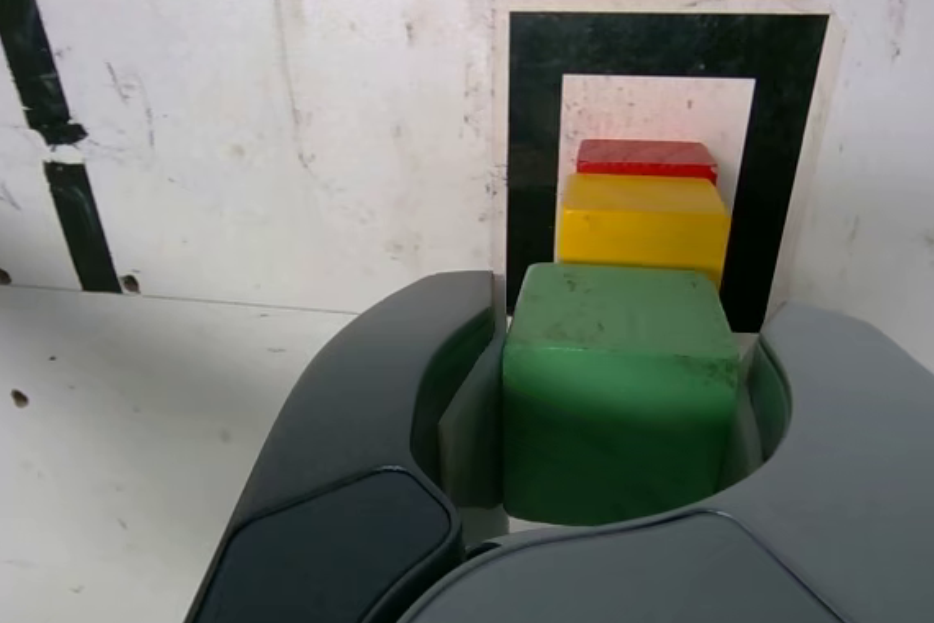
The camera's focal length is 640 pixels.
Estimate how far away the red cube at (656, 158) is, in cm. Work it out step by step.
Physical span ≈ 4.0 cm
Endpoints: (579, 153), (715, 163)
Apparent span = √((715 − 579)² + (163 − 153)²) = 136 px
Distance = focal length × physical span ÷ apparent span = 640 × 4.0 ÷ 136 = 18.8 cm
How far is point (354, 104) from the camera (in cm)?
22.5
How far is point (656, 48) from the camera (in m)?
0.202
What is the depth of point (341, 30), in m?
0.215
